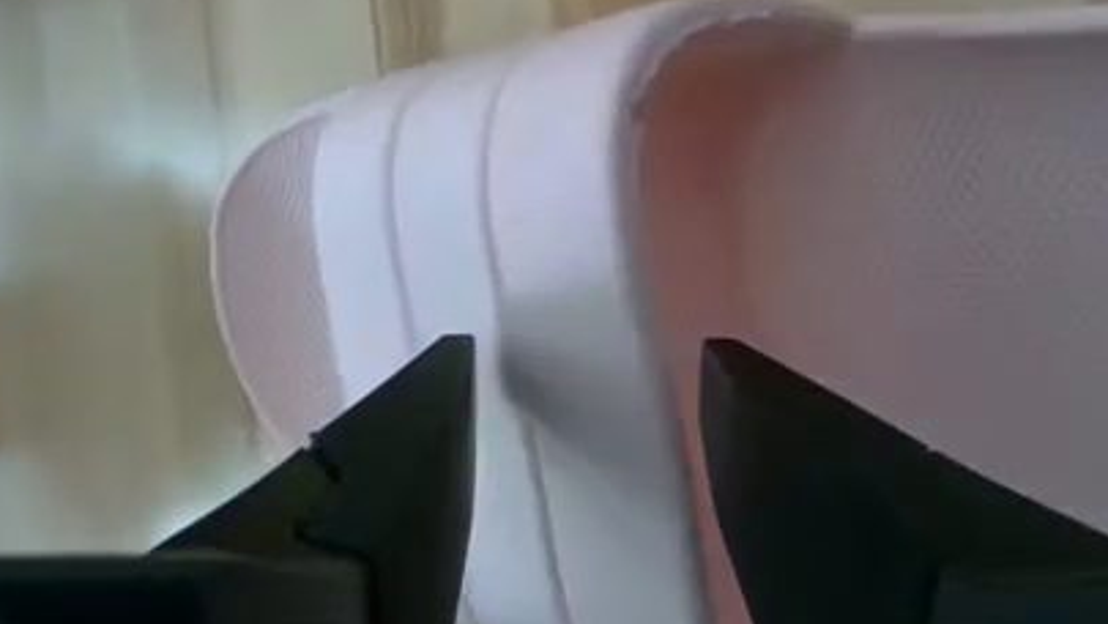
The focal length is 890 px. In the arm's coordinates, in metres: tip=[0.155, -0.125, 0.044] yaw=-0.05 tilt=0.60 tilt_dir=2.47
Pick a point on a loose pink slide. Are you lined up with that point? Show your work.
Loose pink slide: pixel (857, 239)
Spot straight below the gripper: (597, 371)
Gap right in the image ≈ 0.024 m
Gap up in the image ≈ 0.015 m
Image right, in the arm's axes = (cos(yaw), sin(yaw)) = (cos(-0.05), sin(-0.05)) = (0.999, -0.050)
Image up, in the arm's axes = (-sin(yaw), cos(yaw)) = (0.050, 0.999)
Move = gap right * image right + gap up * image up = 0.024 * (0.999, -0.050) + 0.015 * (0.050, 0.999) = (0.025, 0.014) m
Target = tip + move = (0.155, -0.125) + (0.025, 0.014) = (0.180, -0.111) m
Length of the move = sqrt(0.025^2 + 0.014^2) = 0.029 m
Lined up (within 0.02 m)? 0.029 >= 0.02, so no
